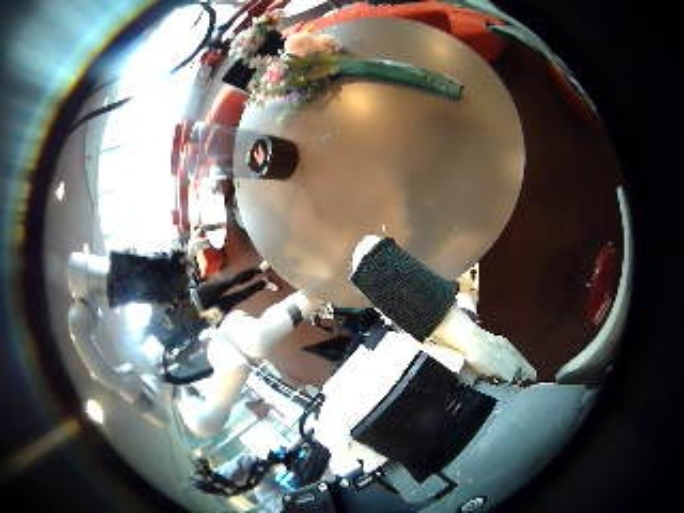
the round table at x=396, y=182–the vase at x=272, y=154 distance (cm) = 28.0
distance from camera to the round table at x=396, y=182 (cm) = 28.9
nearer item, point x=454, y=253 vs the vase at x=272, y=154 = point x=454, y=253
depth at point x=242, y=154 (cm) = 27.1
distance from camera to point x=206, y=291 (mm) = 1236
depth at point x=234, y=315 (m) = 0.417
